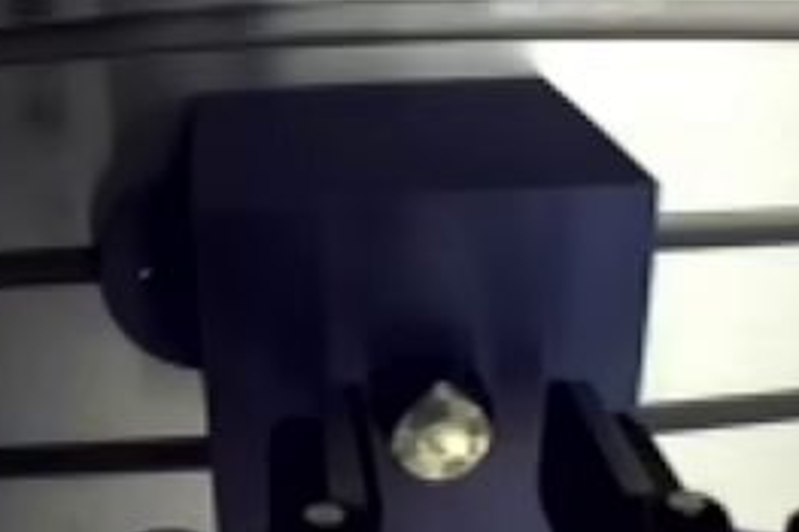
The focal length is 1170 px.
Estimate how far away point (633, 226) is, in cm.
17.8
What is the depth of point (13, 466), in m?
0.280
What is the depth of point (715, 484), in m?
0.286
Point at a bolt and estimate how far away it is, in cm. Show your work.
Position in the image: (438, 433)
Opposite edges: (407, 474), (475, 405)
Apparent span = sqrt((475 - 407)^2 + (474 - 405)^2) = 97 px
True span: about 1.6 cm
Distance from the camera = focal length * true span / apparent span = 1170 * 1.6 / 97 = 19.3 cm
